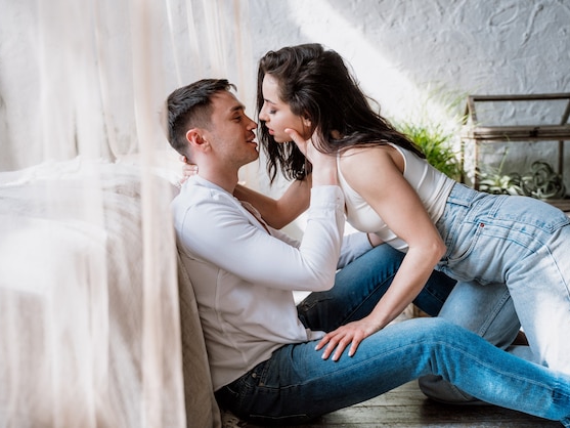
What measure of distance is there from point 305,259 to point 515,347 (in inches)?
32.4

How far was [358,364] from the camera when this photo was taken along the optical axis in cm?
161

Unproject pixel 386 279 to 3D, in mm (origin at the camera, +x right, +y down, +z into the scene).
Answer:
(303, 194, 2132)

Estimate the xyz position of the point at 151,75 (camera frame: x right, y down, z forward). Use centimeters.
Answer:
(-20, -21, 105)

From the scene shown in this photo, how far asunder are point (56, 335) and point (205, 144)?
0.80 metres

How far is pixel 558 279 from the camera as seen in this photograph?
1.74 metres

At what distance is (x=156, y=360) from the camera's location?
3.60ft

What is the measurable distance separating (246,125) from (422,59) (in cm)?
248

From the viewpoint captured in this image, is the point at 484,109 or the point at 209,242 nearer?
the point at 209,242

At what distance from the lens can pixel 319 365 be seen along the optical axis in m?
1.62

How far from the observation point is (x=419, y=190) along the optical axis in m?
1.90

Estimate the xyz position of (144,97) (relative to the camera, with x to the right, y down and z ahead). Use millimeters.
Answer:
(-208, -172, 1050)

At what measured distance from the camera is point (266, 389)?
164cm

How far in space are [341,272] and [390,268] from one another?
0.52ft

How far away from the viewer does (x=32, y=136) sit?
1.06m

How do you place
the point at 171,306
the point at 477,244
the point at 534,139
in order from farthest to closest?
1. the point at 534,139
2. the point at 477,244
3. the point at 171,306

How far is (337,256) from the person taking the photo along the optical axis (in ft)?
5.51

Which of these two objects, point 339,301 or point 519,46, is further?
point 519,46

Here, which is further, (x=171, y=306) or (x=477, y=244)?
(x=477, y=244)

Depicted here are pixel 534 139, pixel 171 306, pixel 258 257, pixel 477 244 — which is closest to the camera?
pixel 171 306

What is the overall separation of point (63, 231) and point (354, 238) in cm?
136

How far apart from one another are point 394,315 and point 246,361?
14.9 inches

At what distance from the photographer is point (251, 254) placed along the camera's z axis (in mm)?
1564
